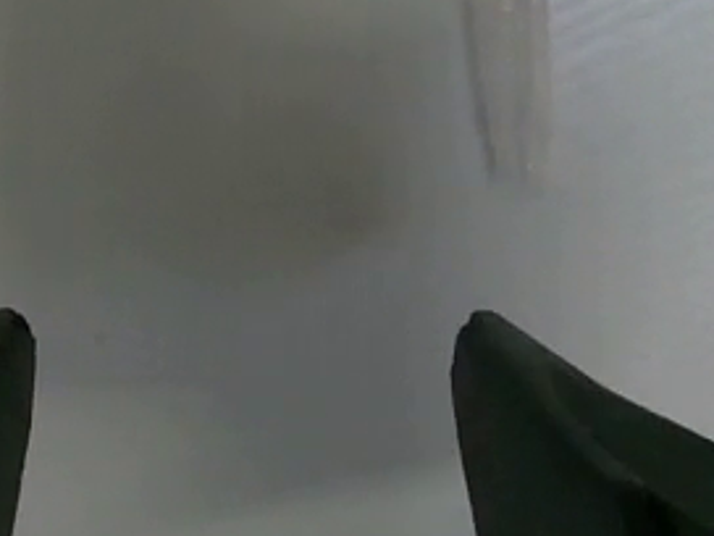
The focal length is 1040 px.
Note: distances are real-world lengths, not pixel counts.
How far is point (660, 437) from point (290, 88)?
0.259ft

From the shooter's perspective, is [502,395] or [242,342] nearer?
[502,395]

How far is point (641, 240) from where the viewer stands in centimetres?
17.2

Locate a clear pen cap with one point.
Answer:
[510, 74]

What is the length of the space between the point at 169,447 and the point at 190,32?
0.083 m

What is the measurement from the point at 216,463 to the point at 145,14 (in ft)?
0.295

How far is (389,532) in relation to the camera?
0.209 metres

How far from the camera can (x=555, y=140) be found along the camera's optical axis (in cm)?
16.1

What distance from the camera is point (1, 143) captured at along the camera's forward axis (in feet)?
0.517

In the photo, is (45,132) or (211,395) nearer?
(45,132)

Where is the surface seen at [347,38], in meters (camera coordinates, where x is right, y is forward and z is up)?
(-0.001, 0.150, 0.034)

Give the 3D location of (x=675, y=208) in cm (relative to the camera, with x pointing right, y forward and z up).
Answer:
(5.0, 16.9, 1.0)

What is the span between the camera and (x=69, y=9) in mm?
146

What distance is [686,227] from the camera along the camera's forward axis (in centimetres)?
17.1

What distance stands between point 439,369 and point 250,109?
60mm

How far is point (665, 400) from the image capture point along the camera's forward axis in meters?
0.191

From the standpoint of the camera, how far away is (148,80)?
6.00 inches

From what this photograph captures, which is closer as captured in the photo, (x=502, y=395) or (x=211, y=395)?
(x=502, y=395)
